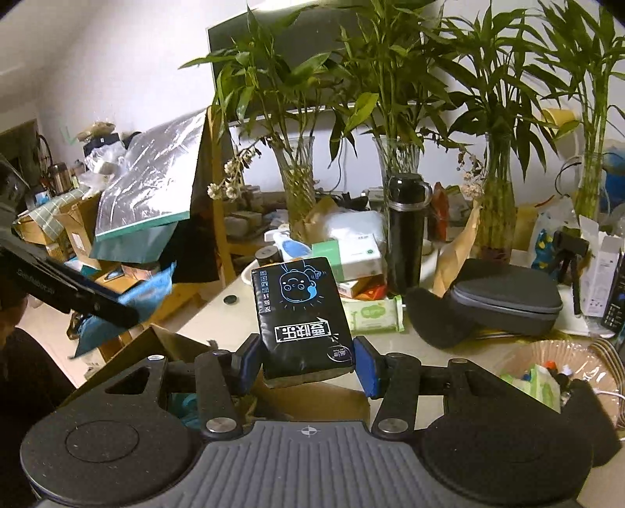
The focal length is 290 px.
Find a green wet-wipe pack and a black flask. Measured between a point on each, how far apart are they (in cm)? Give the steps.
Green wet-wipe pack: at (372, 314), depth ≈ 49.4 cm
Black flask: at (404, 234), depth ≈ 48.1 cm
Offset across the image ≈ 14.8 cm
Depth offset = 49.4 - 48.1 = 1.3 cm
Total distance = sqrt(offset across the image^2 + depth offset^2) = sqrt(14.8^2 + 1.3^2) = 14.9 cm
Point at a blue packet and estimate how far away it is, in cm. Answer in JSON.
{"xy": [151, 294], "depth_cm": 22.4}
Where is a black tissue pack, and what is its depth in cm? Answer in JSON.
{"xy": [302, 317], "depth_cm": 13.3}
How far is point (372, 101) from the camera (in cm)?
44.1
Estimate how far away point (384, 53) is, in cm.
40.8
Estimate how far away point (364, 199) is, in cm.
96.8
